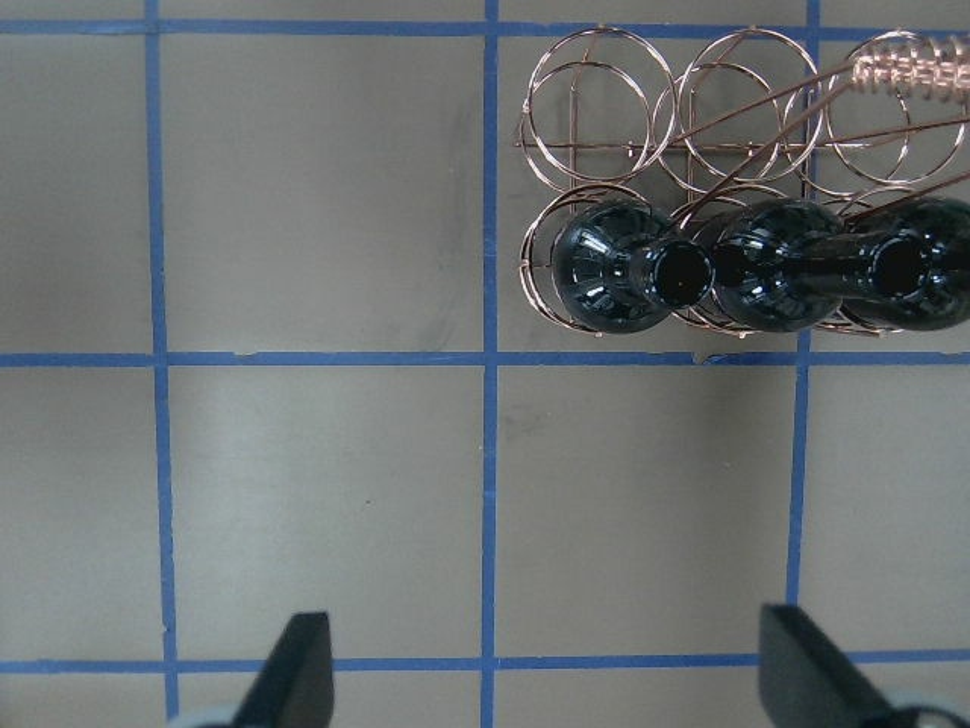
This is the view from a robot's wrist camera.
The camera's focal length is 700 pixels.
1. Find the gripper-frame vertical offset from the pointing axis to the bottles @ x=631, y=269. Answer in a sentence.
Shift 3.2 inches up.
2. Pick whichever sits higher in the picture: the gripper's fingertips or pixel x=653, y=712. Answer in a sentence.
In the picture, the gripper's fingertips appear higher than pixel x=653, y=712.
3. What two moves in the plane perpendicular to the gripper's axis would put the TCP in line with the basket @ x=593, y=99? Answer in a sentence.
Go 2.5 inches right and 8.3 inches up.
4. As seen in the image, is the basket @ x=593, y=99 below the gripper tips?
No.
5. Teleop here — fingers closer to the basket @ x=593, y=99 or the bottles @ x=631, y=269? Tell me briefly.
closer: the bottles
